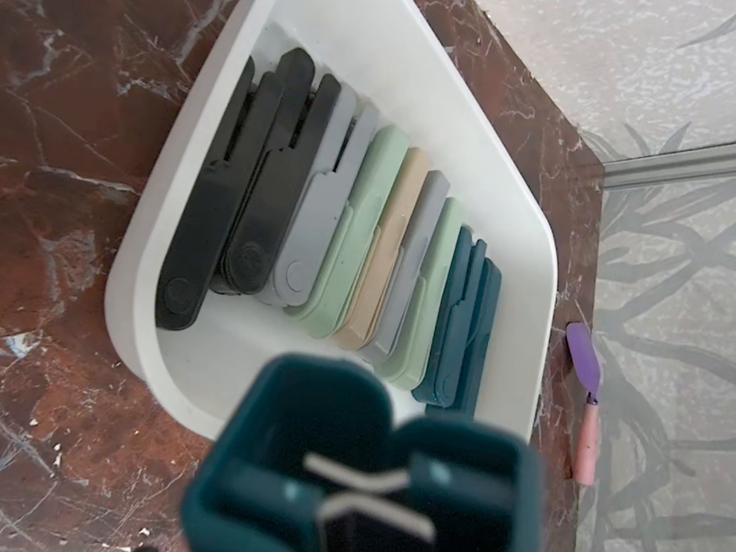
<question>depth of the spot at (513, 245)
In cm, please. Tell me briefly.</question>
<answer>The camera is separated from the spot at (513, 245) by 46.7 centimetres.</answer>
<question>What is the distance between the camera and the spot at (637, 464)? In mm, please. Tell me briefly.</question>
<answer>The spot at (637, 464) sits 747 millimetres from the camera.</answer>
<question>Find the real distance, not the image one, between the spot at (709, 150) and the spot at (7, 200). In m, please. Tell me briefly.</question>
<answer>The spot at (709, 150) and the spot at (7, 200) are 0.865 metres apart.</answer>
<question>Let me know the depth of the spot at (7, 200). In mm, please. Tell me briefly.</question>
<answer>Along the camera's viewing axis, the spot at (7, 200) is 195 millimetres out.</answer>
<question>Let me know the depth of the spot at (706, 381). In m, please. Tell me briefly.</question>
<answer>Seen from the camera, the spot at (706, 381) lies at a depth of 0.730 metres.</answer>
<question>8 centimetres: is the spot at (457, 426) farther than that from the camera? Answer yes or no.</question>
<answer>no</answer>
